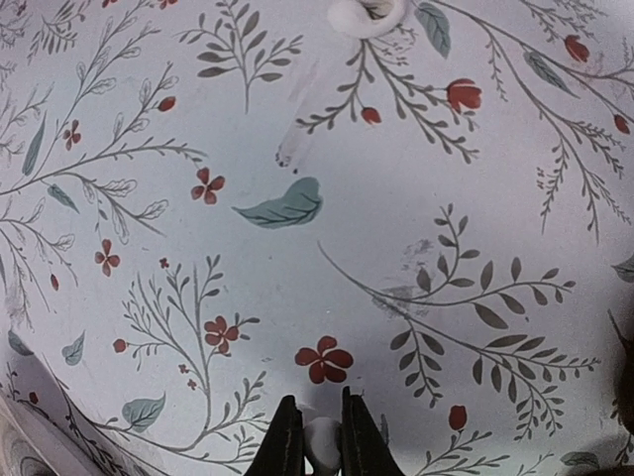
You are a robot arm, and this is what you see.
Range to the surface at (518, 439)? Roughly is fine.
It's about 3 in away.
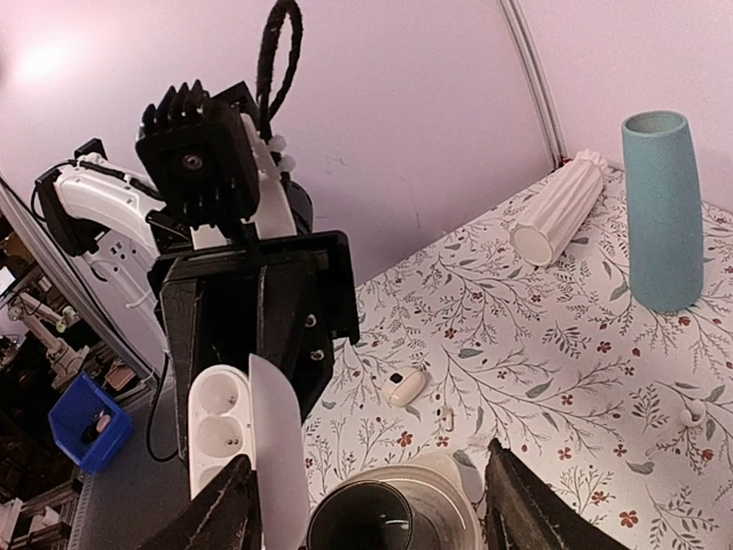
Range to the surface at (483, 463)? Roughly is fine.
It's about 14 in away.
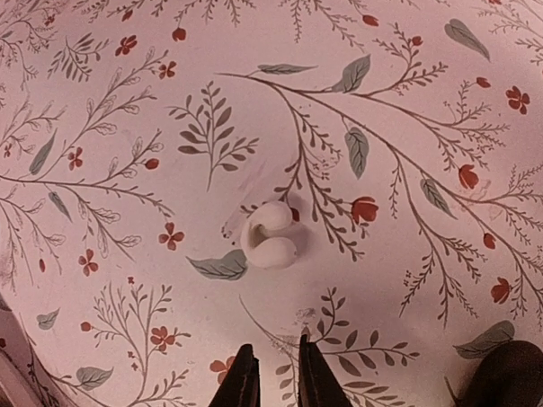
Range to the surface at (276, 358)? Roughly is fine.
It's about 5 in away.
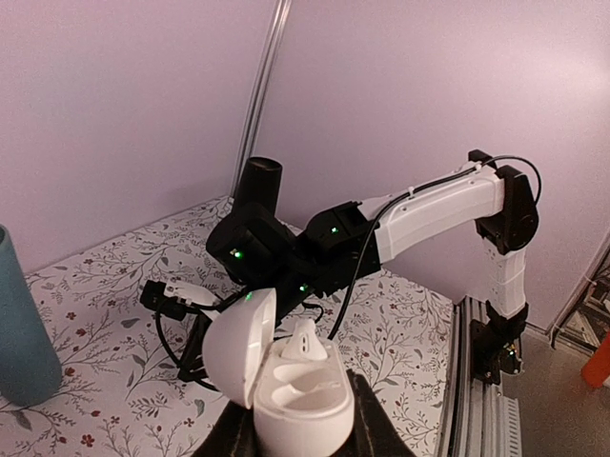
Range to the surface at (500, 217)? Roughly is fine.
It's about 14 in away.
